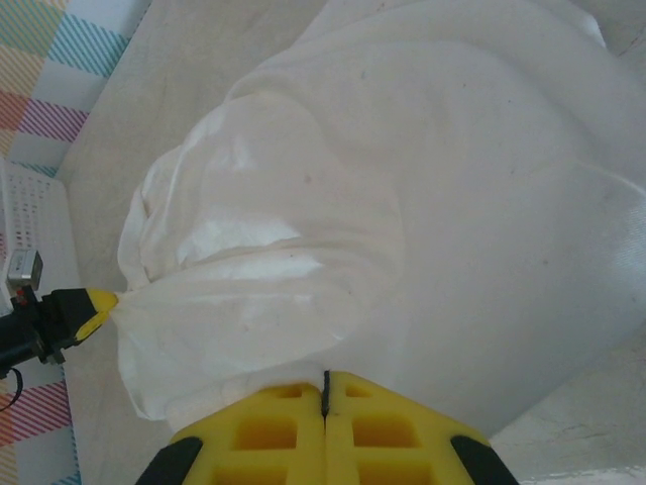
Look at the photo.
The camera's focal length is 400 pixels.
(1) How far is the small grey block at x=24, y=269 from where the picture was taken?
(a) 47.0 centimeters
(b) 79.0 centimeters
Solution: a
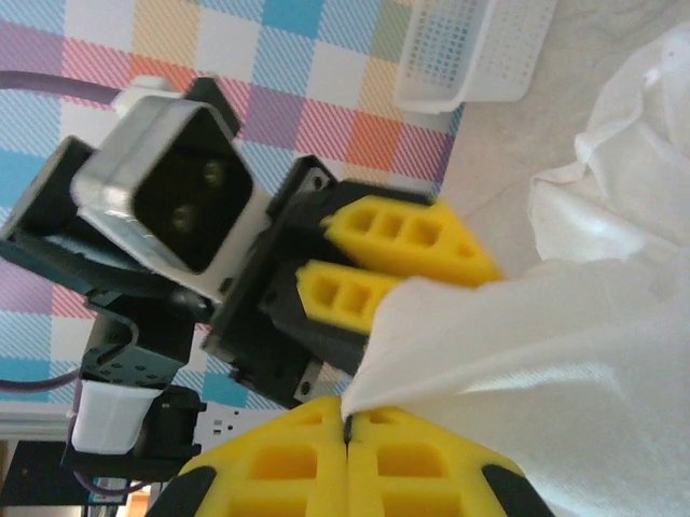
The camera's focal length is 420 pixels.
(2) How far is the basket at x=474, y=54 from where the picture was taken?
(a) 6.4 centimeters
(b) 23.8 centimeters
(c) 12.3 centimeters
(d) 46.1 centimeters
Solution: d
